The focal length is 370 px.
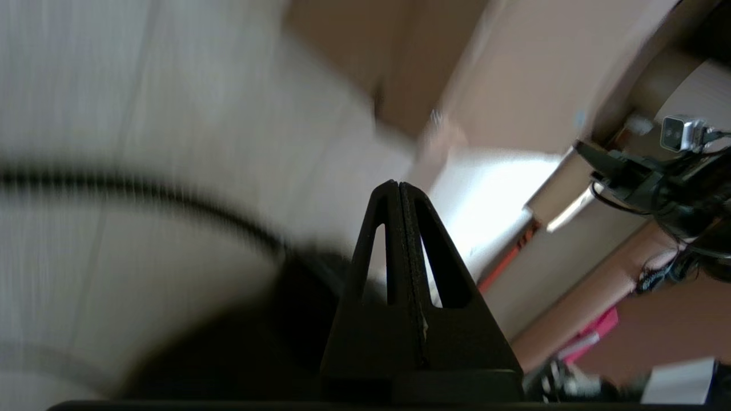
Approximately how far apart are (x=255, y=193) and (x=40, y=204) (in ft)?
0.569

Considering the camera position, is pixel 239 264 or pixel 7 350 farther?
pixel 239 264

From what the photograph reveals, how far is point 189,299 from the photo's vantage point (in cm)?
44.8

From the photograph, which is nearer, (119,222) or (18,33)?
(18,33)

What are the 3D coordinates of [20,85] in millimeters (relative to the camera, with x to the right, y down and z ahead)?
(-196, -71, 208)

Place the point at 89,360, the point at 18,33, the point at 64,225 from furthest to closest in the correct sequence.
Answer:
the point at 89,360, the point at 64,225, the point at 18,33

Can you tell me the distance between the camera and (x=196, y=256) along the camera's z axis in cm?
39.9

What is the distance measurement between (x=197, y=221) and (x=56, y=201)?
0.116m

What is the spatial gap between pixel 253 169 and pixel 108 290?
0.183 meters

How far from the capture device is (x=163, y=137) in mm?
282

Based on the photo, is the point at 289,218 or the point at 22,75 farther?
the point at 289,218

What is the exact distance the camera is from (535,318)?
1.105m

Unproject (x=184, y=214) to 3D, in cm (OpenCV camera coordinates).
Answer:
(-17.1, 0.4, 34.8)

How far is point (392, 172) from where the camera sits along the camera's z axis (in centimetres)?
53.9

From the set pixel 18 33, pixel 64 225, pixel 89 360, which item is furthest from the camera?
pixel 89 360

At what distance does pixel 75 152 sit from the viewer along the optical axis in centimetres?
25.0

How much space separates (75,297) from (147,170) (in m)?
0.150

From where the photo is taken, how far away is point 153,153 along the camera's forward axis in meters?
0.286

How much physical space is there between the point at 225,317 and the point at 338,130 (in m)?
0.321

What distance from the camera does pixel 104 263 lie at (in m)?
0.330

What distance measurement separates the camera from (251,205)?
0.399m

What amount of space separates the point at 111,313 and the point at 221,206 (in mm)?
164

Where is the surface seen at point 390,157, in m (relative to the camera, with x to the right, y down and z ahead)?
(0.034, -0.073, 0.505)
